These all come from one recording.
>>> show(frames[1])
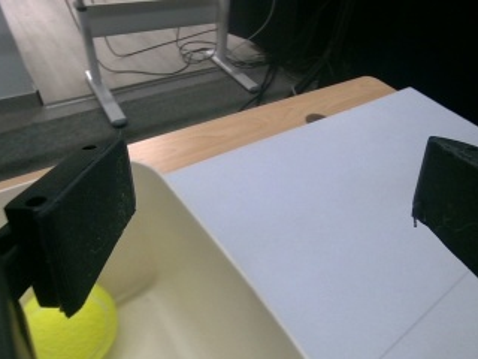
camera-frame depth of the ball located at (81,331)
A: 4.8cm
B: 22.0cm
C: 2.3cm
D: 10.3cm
B
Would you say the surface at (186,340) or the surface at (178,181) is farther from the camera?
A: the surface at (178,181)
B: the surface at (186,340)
A
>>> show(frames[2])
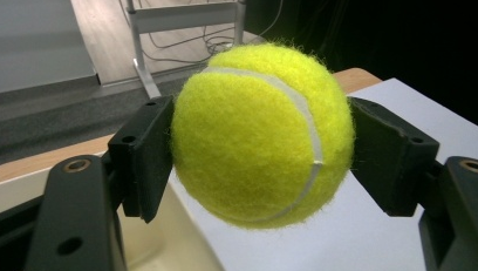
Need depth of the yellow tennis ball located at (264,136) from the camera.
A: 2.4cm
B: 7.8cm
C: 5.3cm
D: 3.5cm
B
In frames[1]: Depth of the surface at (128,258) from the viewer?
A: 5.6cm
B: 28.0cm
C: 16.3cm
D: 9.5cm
B
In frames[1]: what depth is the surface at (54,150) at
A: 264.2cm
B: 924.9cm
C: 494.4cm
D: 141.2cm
D
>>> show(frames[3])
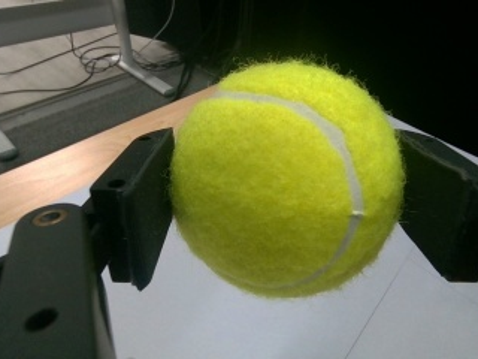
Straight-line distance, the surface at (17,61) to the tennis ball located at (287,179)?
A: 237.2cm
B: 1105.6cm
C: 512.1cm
A
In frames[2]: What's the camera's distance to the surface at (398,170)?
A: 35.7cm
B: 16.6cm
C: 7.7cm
C
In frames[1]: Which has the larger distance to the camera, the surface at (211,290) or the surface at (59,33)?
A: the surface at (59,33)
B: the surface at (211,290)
A
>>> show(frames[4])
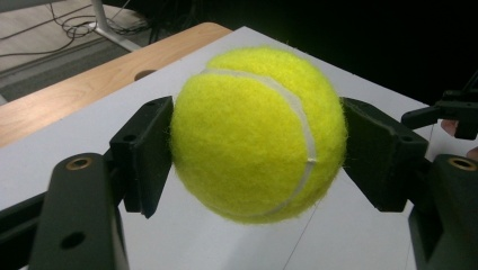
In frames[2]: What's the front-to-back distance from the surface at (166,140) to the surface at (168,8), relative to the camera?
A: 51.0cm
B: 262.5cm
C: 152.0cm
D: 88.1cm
C
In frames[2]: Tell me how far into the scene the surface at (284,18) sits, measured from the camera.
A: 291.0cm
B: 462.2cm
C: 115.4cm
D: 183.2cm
D
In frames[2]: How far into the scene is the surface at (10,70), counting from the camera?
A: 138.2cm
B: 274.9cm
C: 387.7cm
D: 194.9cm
A
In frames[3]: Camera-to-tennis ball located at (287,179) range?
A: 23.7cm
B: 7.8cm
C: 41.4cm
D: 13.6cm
B
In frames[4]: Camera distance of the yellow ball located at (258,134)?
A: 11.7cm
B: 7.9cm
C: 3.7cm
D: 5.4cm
B
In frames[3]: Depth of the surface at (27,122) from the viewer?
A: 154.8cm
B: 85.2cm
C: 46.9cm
A
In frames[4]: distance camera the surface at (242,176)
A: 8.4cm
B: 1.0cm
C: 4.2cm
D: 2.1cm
A
